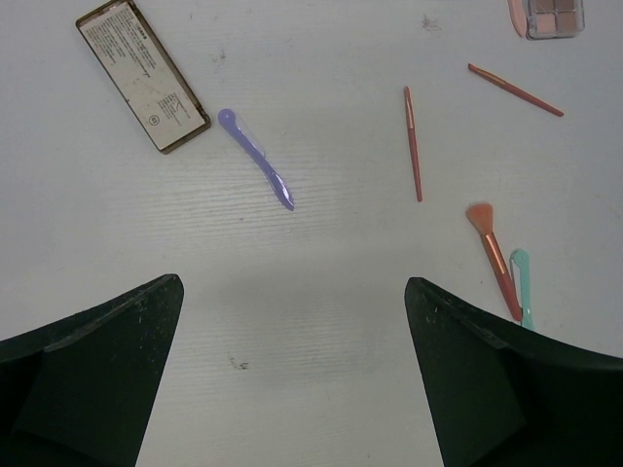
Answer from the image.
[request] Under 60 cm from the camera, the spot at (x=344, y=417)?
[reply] yes
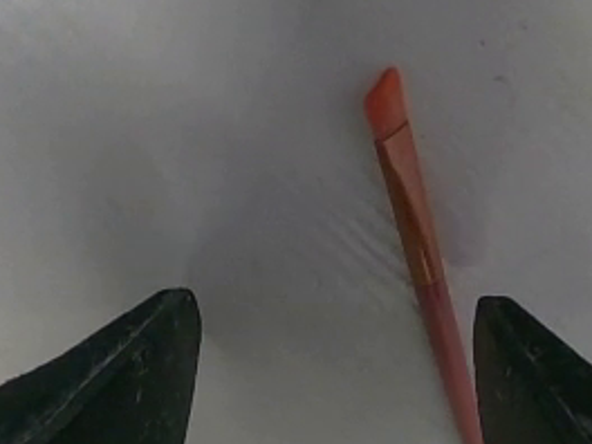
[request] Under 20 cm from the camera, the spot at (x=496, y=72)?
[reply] yes
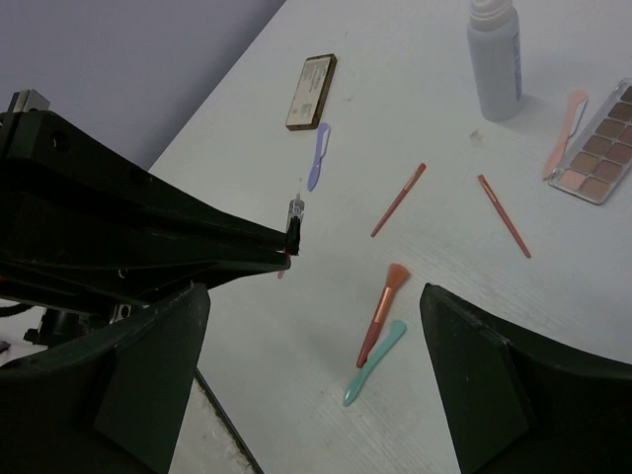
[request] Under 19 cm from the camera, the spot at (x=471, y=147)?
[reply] no
